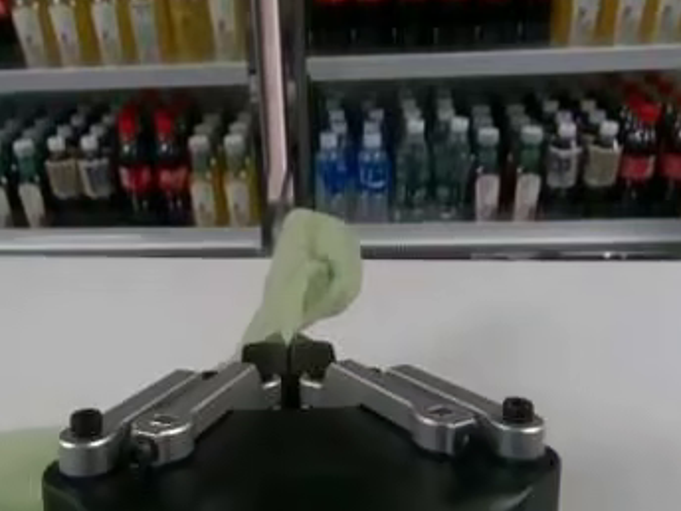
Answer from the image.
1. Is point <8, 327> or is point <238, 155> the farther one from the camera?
point <238, 155>
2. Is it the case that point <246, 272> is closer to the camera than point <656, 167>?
yep
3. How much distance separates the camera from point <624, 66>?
around 1135 mm
